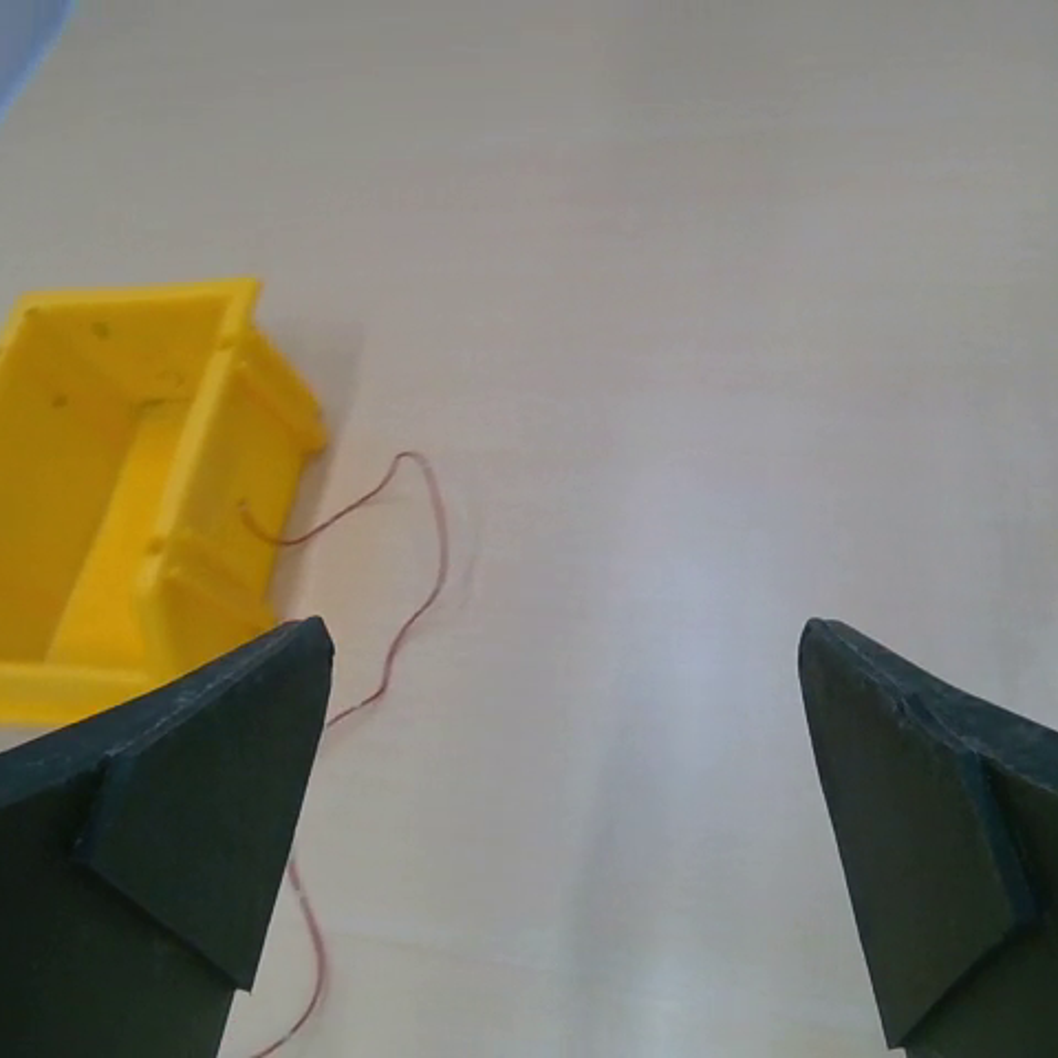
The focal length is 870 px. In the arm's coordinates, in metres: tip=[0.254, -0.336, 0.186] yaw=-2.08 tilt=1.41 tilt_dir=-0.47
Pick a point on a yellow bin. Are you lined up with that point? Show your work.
Yellow bin: pixel (78, 563)
Spot straight below the gripper: (690, 829)
Gap right in the image ≈ -0.269 m
Gap up in the image ≈ 0.125 m
Image right, in the arm's axes = (cos(yaw), sin(yaw)) = (cos(-2.08), sin(-2.08)) = (-0.487, -0.873)
Image up, in the arm's axes = (-sin(yaw), cos(yaw)) = (0.873, -0.487)
Move = gap right * image right + gap up * image up = -0.269 * (-0.487, -0.873) + 0.125 * (0.873, -0.487) = (0.240, 0.174) m
Target = tip + move = (0.254, -0.336) + (0.240, 0.174) = (0.494, -0.162) m
Length of the move = sqrt(0.240^2 + 0.174^2) = 0.296 m
Lined up (within 0.02 m)? 0.296 >= 0.02, so no
